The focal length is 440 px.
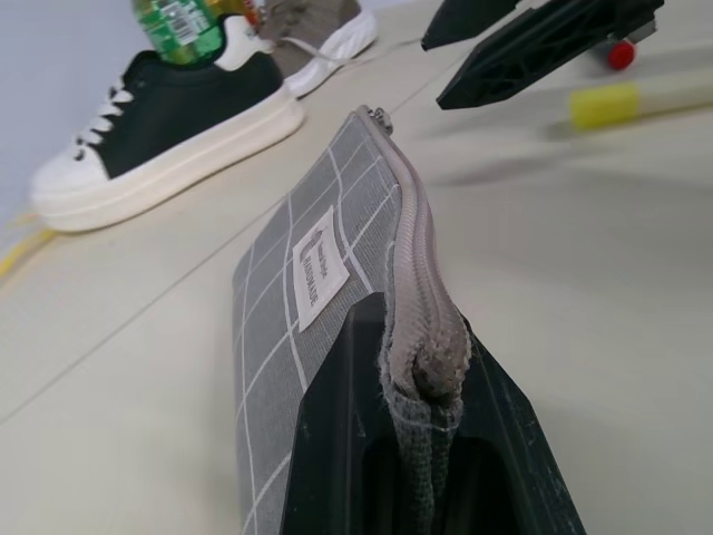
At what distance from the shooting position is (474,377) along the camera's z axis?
6.6 centimetres

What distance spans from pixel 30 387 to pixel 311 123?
0.311m

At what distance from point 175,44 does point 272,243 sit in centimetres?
26.7

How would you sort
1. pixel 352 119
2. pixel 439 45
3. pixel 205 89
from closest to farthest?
pixel 352 119, pixel 439 45, pixel 205 89

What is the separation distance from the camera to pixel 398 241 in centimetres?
8.8

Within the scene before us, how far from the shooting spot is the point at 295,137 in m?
0.409

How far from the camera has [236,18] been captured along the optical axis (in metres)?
0.380

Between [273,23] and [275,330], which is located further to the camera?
[273,23]

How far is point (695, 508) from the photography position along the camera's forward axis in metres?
0.109

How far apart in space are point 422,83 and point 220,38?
185 millimetres

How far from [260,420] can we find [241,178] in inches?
11.16

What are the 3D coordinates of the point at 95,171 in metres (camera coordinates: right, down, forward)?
(-0.223, -0.085, 0.373)

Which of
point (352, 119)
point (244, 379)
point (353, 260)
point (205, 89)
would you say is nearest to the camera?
point (353, 260)

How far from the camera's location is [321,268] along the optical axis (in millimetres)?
138

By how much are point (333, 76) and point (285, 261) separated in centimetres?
42.5

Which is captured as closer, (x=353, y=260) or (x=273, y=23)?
(x=353, y=260)

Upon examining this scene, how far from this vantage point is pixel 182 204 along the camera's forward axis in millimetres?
379

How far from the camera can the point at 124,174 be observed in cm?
37.4

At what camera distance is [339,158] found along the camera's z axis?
0.584 ft

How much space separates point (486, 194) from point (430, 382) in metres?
0.195

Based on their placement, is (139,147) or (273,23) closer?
(139,147)

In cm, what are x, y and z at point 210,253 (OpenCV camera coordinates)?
(-9.8, -1.1, 29.4)

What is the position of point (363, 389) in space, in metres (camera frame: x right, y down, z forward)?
(0.001, 0.017, 0.063)
